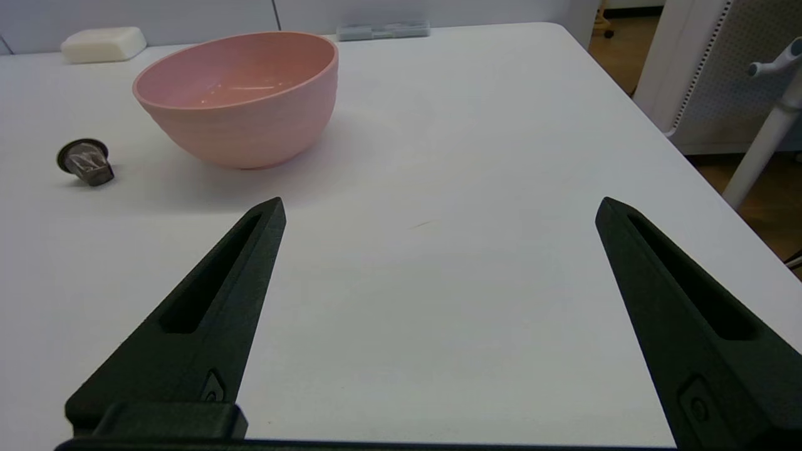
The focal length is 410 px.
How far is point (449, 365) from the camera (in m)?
0.239
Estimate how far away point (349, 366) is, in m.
0.242
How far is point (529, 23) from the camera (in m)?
0.606
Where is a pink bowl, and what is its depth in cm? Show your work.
Position in the image: (257, 111)
Opposite edges: (149, 113), (335, 91)
Size in the image = √((335 - 149)² + (113 - 91)²) = 187 px
True size ≈ 14.0 cm
Distance = focal length · true size / size in the image = 410 · 14.0 / 187 = 30.7 cm
